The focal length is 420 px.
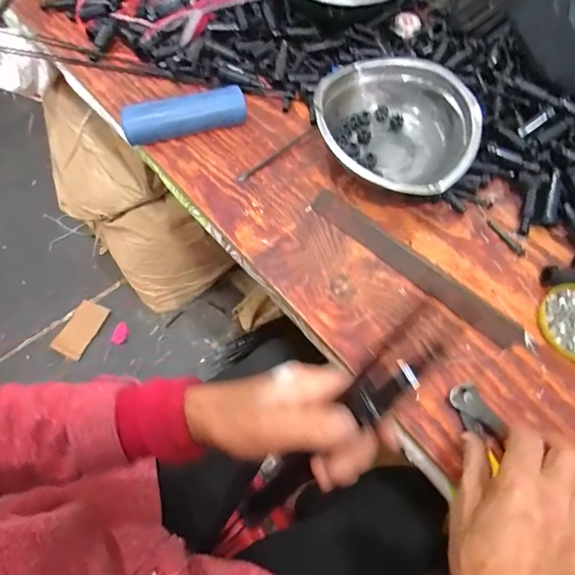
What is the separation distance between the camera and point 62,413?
312mm

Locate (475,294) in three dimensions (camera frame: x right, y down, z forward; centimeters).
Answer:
(20.7, 0.7, 45.8)

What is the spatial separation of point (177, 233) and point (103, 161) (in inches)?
8.84

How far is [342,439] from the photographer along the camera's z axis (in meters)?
0.274

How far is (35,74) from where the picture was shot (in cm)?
78.4

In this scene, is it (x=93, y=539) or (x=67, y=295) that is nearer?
(x=93, y=539)

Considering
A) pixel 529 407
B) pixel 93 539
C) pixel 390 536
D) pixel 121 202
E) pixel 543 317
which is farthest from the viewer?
pixel 121 202

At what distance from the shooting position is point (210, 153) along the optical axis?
0.556 metres

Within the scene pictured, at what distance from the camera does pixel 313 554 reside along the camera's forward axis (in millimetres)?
522

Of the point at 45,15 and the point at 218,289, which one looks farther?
the point at 218,289

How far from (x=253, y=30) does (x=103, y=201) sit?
53.3 centimetres

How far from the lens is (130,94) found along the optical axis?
0.610m

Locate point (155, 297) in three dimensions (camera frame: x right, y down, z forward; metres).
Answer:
(-0.392, 0.031, 1.239)

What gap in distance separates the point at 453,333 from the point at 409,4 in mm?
547

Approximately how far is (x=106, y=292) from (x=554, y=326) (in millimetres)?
1209

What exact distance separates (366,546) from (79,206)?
964 mm

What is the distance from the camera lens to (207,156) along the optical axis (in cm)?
55.3

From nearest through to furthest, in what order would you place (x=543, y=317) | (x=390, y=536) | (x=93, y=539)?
(x=93, y=539), (x=543, y=317), (x=390, y=536)

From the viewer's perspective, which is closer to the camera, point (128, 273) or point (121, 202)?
point (121, 202)

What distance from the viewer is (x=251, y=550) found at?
531mm

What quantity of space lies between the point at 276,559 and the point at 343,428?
1.170 feet

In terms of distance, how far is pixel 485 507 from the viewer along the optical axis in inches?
11.29

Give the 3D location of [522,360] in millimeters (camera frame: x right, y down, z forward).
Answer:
(238, 74, 421)
